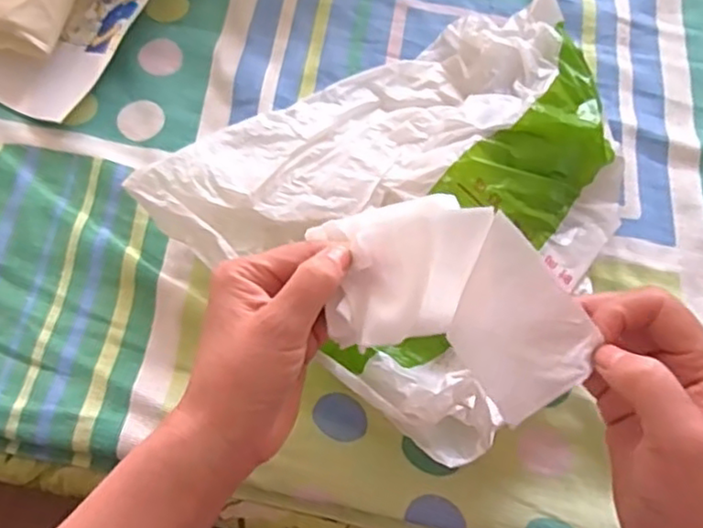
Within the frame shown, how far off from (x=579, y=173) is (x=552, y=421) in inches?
6.19

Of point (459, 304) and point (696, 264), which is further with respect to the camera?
point (696, 264)

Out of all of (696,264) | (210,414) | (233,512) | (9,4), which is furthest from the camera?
(9,4)

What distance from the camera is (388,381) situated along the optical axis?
356 millimetres

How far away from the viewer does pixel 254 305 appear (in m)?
0.317

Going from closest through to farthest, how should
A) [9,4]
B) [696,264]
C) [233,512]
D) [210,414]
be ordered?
[210,414] → [233,512] → [696,264] → [9,4]

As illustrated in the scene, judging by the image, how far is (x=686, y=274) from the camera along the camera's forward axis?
44.4 centimetres

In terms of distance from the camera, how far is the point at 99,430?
39.3cm

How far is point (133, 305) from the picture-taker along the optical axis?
0.434 m

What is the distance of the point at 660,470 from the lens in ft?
0.870

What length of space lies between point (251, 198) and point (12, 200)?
0.610ft

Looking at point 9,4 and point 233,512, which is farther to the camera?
point 9,4

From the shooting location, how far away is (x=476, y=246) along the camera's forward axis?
0.314 metres

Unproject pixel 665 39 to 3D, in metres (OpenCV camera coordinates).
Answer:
(0.251, -0.179, 0.537)

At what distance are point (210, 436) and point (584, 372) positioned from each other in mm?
166

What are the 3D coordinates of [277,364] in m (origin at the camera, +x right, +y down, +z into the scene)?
(-0.033, 0.045, 0.301)

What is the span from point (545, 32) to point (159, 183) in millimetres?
281

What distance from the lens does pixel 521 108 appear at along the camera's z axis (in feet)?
1.364

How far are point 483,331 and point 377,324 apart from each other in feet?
0.164

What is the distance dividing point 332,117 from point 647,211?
226 mm

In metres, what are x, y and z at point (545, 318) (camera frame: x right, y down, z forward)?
(0.087, 0.025, 0.301)

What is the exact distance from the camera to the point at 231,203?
415 millimetres

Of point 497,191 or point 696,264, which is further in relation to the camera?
point 696,264
